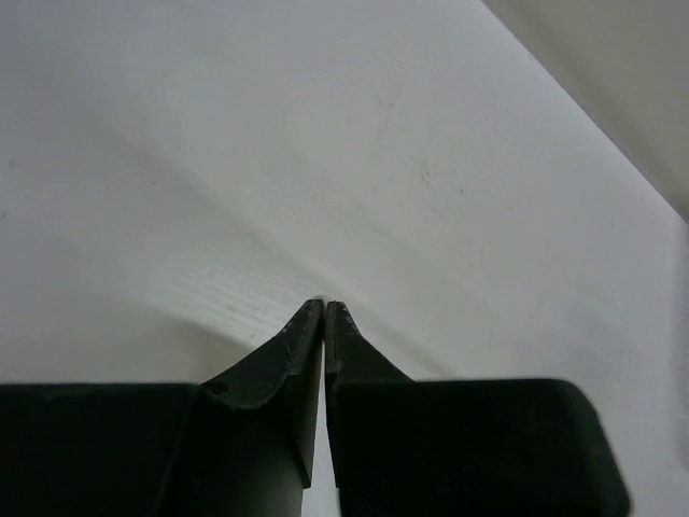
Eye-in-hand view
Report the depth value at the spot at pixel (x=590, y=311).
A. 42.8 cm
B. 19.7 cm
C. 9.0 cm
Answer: A
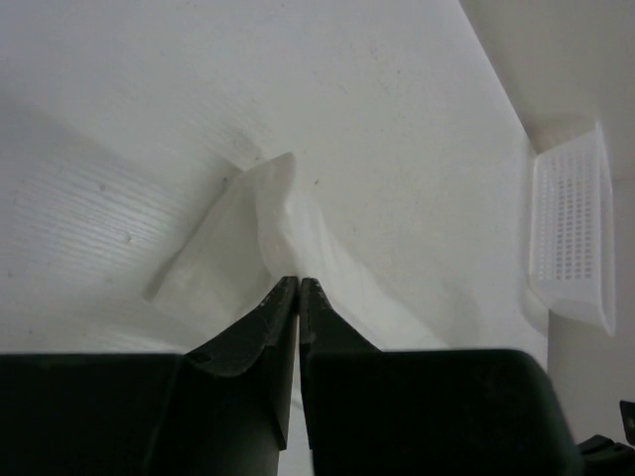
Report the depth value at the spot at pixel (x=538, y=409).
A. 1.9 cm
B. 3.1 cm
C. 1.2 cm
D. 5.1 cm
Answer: B
